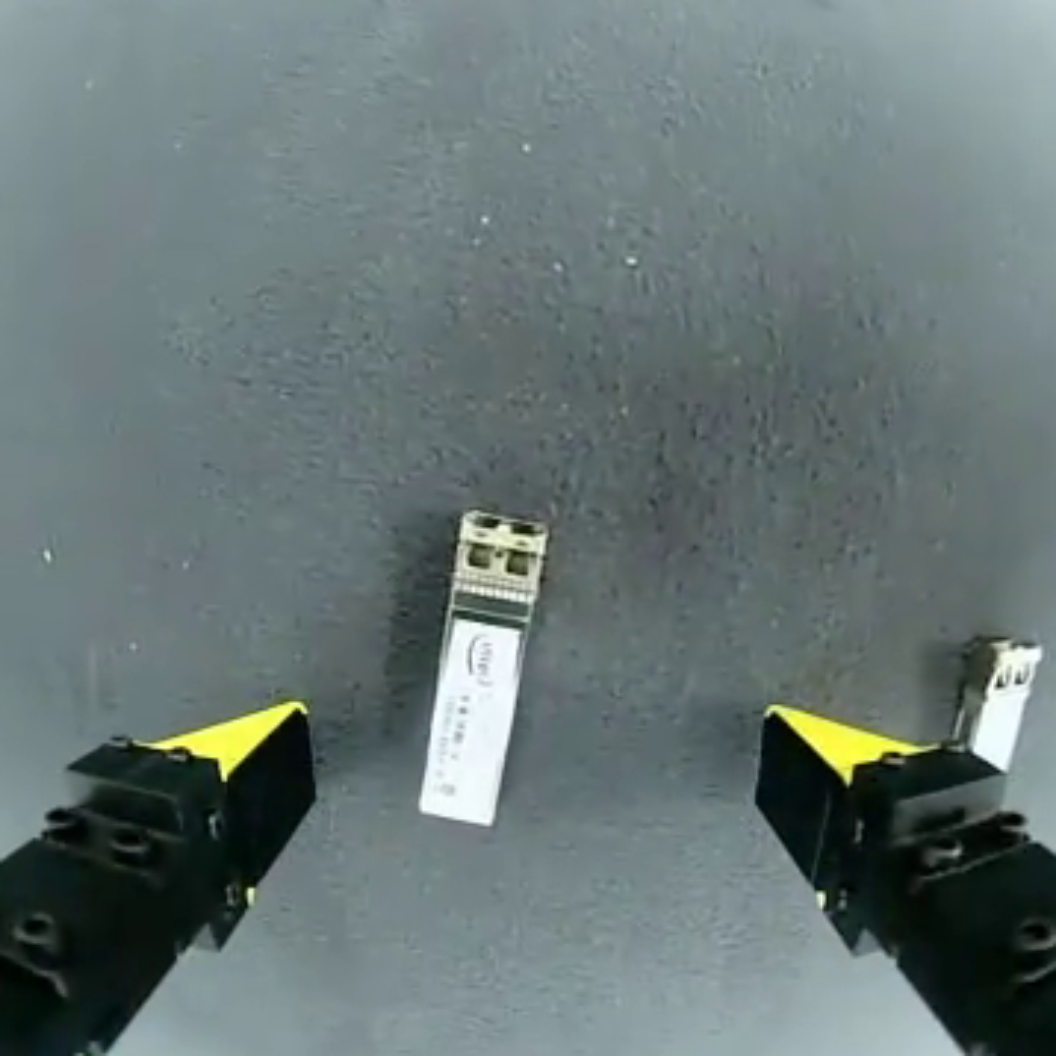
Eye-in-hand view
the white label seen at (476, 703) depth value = 10 centimetres.
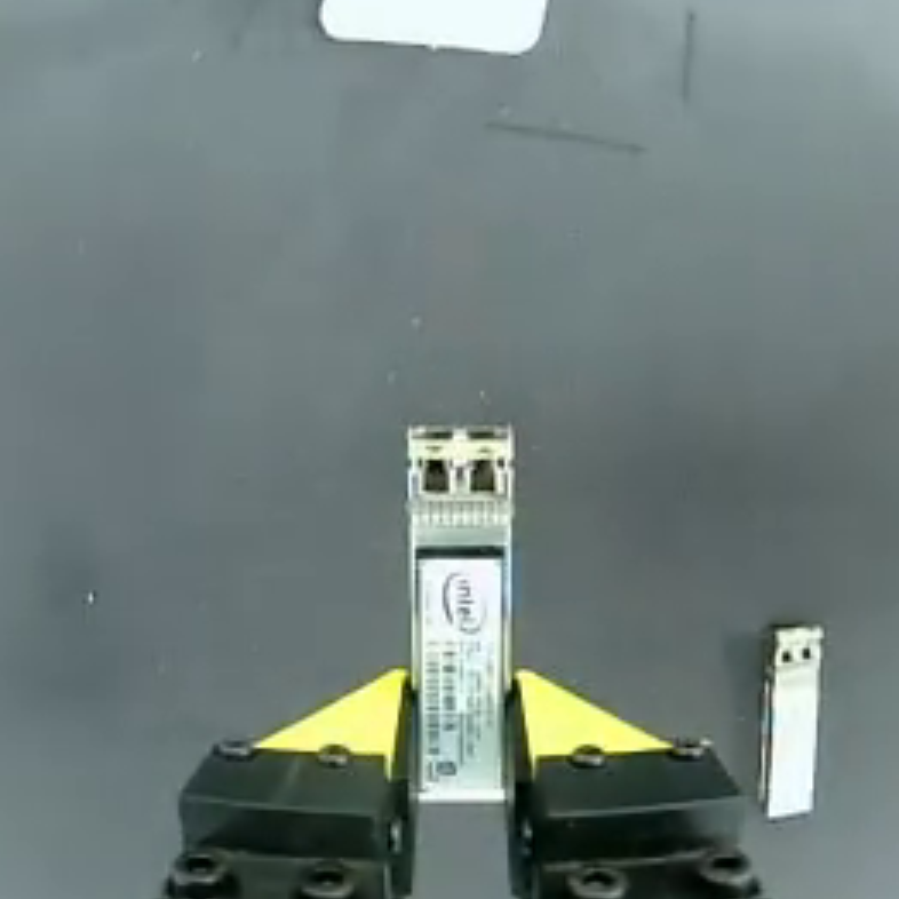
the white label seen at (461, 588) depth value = 10 centimetres.
